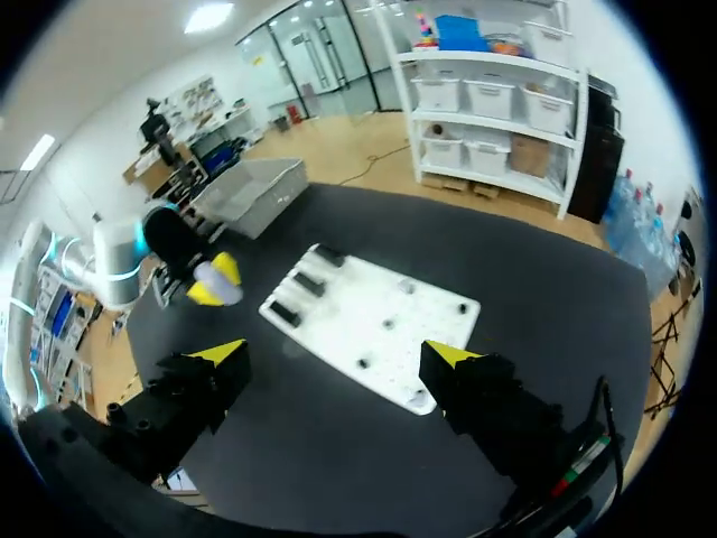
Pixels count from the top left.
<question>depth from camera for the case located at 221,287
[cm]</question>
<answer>Its depth is about 21.1 centimetres.</answer>
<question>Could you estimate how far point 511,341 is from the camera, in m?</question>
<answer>0.229 metres, roughly.</answer>
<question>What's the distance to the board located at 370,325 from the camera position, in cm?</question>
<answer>30.3 centimetres.</answer>
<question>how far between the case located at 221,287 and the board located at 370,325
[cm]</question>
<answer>~19.0 centimetres</answer>
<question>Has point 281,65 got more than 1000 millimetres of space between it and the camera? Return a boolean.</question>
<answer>true</answer>
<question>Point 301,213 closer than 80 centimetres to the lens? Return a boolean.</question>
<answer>true</answer>
